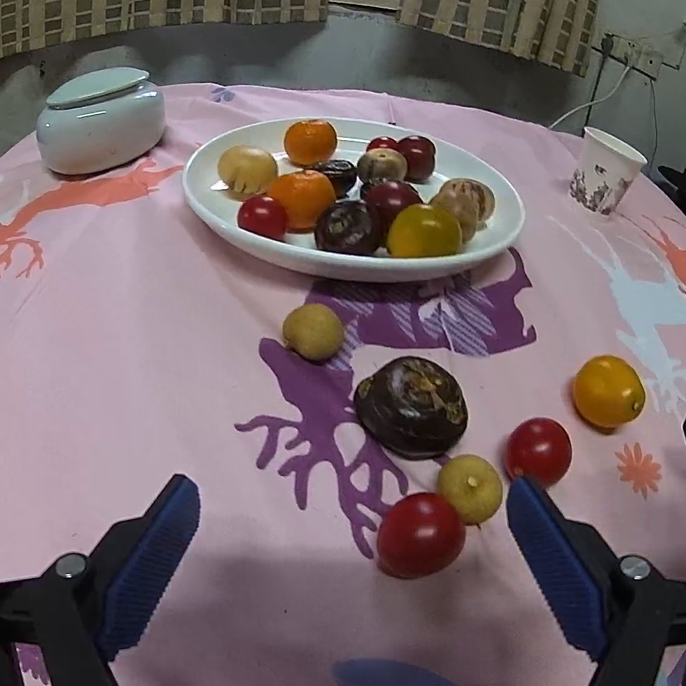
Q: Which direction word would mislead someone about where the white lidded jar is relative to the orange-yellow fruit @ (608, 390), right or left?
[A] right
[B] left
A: A
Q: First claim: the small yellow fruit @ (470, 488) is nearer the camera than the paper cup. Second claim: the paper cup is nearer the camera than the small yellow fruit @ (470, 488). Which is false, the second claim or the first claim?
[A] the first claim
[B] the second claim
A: B
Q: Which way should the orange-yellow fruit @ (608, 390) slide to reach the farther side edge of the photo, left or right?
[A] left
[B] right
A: A
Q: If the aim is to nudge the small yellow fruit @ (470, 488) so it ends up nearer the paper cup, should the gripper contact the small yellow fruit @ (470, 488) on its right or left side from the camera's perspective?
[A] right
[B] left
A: B
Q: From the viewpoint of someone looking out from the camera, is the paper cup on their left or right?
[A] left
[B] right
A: B
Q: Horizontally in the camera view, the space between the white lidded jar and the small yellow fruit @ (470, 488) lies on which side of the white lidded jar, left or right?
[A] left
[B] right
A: B
